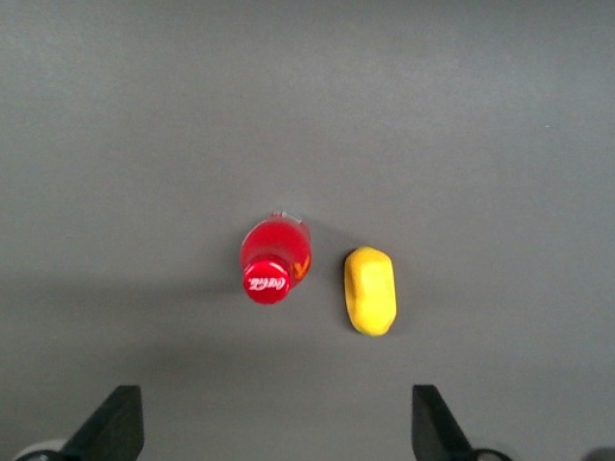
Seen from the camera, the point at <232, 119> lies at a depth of 16.7 in.
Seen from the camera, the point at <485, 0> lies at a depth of 16.4 in.
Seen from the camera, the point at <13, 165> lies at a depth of 16.7 in.
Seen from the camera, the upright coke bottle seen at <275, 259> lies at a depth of 10.2 in.
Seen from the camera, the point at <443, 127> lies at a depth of 16.9 in.
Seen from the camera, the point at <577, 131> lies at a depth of 17.0 in.
